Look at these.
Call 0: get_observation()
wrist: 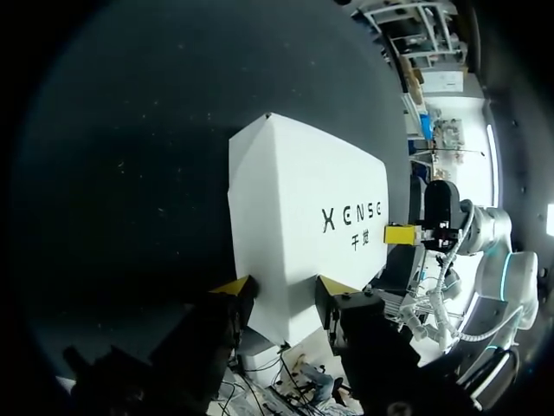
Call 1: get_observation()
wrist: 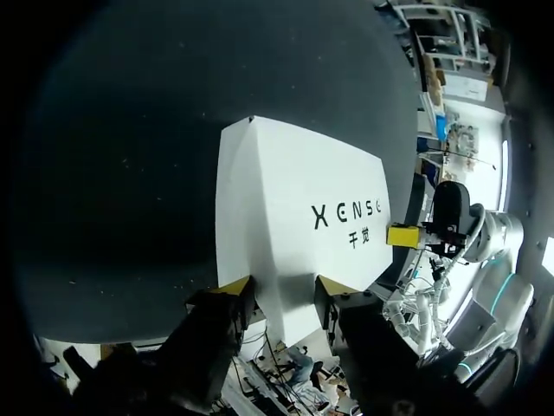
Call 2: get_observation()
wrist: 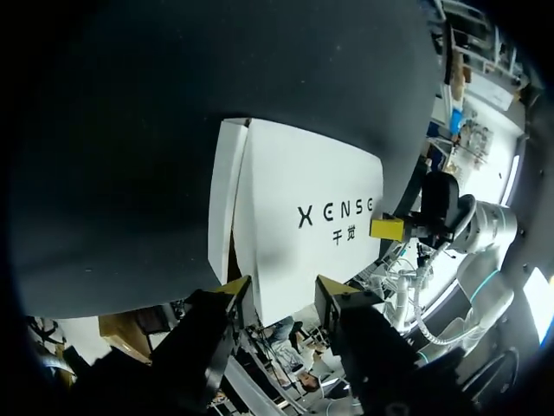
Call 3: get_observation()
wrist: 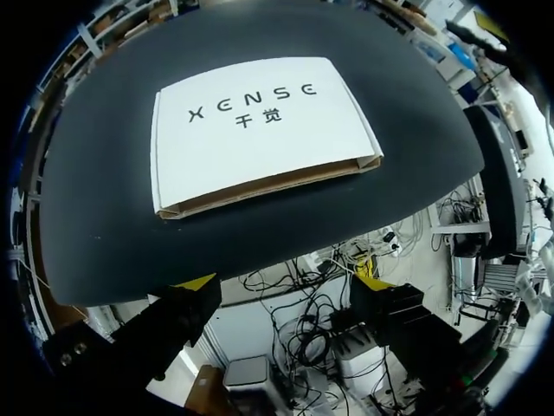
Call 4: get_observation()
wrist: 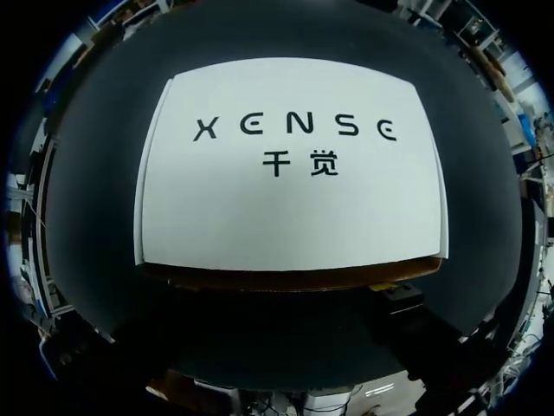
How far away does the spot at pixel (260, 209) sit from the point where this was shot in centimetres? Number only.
7.0
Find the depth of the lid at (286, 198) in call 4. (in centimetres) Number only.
7.0
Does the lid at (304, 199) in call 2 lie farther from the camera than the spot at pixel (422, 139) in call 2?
No
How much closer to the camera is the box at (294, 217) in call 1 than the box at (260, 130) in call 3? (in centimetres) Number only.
2.6
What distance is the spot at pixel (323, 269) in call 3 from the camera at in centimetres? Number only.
89.0
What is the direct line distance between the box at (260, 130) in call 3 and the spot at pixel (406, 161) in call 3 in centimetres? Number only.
19.0
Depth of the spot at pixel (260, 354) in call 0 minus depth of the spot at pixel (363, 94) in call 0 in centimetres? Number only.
46.4
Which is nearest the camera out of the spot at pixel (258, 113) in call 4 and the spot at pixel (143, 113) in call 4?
spot at pixel (258, 113) in call 4
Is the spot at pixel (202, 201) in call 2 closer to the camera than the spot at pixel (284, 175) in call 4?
No
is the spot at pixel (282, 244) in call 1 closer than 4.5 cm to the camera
No
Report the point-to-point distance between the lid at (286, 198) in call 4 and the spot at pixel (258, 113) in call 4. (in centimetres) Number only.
4.2
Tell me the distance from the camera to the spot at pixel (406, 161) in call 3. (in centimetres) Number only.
19.5
